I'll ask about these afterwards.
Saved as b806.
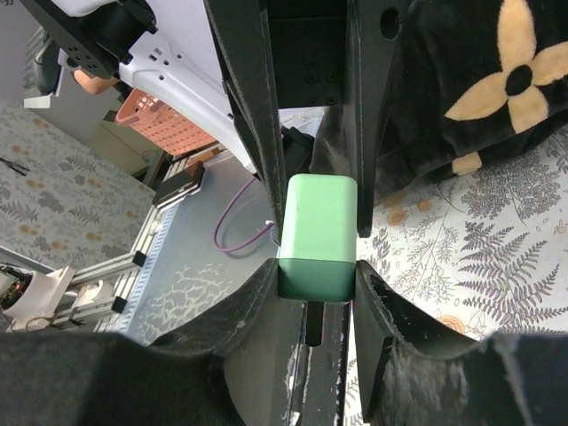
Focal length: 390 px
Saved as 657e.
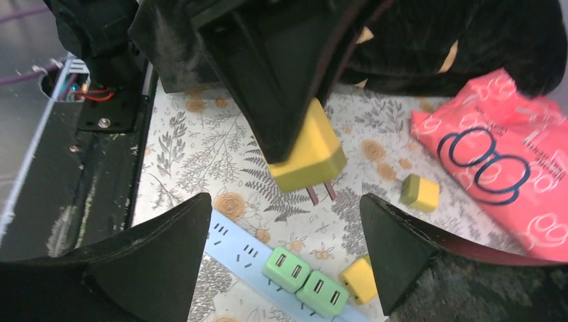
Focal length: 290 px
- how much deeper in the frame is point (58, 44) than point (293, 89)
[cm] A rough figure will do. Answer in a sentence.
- The difference in camera distance, point (58, 44) minus point (293, 89), is 32 cm.
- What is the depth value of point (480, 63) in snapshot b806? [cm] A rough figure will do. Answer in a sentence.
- The camera sees point (480, 63) in snapshot b806 at a depth of 37 cm.
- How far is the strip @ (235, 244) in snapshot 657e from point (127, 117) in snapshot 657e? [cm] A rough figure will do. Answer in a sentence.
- Between the strip @ (235, 244) in snapshot 657e and point (127, 117) in snapshot 657e, the distance is 24 cm.
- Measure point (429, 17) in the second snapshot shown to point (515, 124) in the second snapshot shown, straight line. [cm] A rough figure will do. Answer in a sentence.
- The distance of point (429, 17) in the second snapshot shown from point (515, 124) in the second snapshot shown is about 21 cm.
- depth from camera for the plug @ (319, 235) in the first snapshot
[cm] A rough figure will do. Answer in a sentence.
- The depth of the plug @ (319, 235) in the first snapshot is 13 cm.
